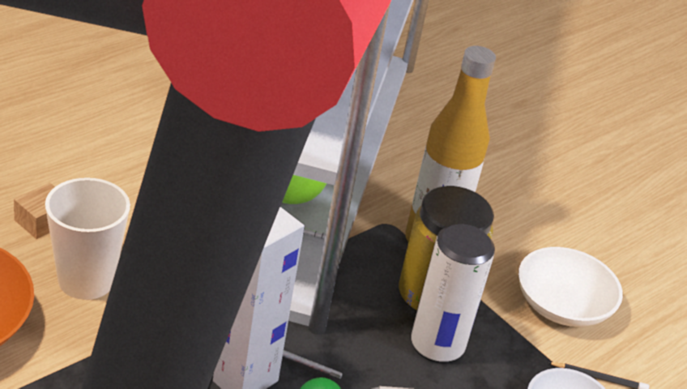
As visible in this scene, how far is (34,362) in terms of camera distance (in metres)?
1.094

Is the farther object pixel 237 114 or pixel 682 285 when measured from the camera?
pixel 682 285

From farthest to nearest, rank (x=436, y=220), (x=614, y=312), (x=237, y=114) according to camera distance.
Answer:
(x=614, y=312)
(x=436, y=220)
(x=237, y=114)

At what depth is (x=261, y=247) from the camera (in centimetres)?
70.2

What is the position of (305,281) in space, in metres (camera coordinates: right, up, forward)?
(-0.038, -0.085, 1.205)

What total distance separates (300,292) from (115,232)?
19.2cm

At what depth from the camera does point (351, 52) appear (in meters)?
0.552

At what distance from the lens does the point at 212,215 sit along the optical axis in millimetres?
657

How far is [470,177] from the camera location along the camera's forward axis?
122.5 cm

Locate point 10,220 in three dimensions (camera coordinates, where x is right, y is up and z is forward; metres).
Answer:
(-0.333, -0.026, 1.232)

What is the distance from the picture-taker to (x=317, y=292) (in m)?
1.141

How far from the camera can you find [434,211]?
115.7 centimetres

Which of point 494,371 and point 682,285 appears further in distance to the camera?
point 682,285

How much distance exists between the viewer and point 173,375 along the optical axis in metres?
0.747

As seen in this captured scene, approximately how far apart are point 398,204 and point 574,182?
222 mm

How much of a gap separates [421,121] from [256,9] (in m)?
0.929

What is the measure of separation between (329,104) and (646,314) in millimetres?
780
